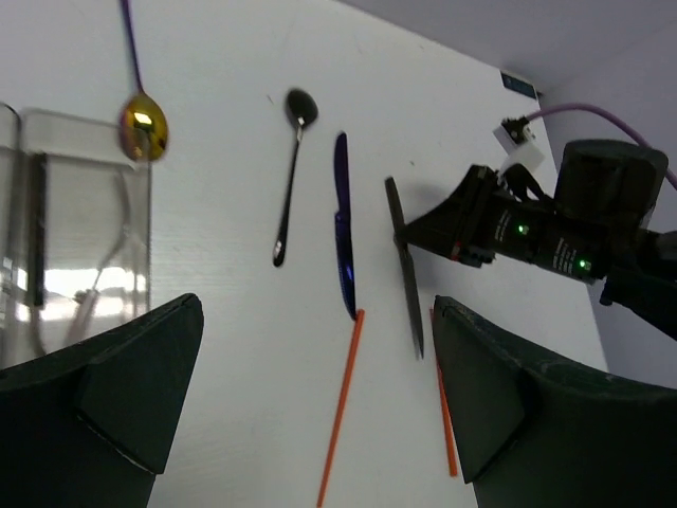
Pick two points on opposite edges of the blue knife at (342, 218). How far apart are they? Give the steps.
Real size: about 20.2 cm
Opposite edges: (338, 135), (347, 309)
Size in the image = sqrt((347 - 338)^2 + (309 - 135)^2) = 174 px
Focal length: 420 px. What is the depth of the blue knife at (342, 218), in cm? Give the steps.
Depth = focal length * real size / size in the image = 420 * 20.2 / 174 = 48.8 cm
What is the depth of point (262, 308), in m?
0.384
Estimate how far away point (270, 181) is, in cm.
41.9
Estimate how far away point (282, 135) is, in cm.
44.1
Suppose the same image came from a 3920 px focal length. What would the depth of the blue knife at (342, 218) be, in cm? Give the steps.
Depth = focal length * real size / size in the image = 3920 * 20.2 / 174 = 455.1 cm
